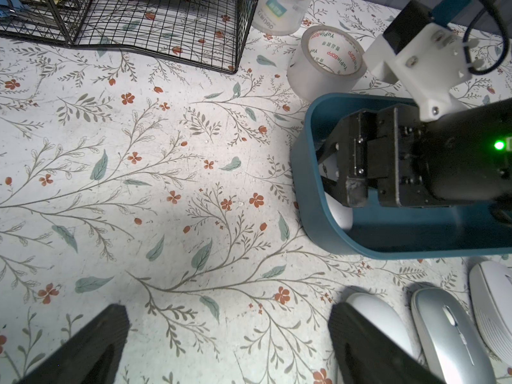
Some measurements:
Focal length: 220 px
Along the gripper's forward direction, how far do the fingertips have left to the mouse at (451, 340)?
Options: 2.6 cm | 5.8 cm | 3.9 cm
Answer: 5.8 cm
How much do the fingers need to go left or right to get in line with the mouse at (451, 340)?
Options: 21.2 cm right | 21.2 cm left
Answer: 21.2 cm right
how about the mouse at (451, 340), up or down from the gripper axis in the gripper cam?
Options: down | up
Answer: down
